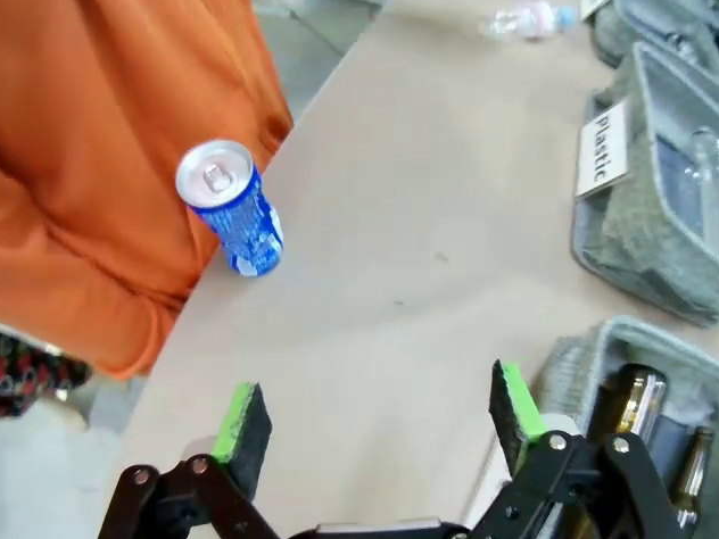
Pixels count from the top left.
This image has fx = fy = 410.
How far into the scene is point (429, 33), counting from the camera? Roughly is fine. 19 inches.
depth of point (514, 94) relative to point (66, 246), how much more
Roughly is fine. 7 inches.
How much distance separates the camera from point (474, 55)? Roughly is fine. 19 inches.
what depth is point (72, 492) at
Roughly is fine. 38 inches.
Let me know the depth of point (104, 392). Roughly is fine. 44 inches.
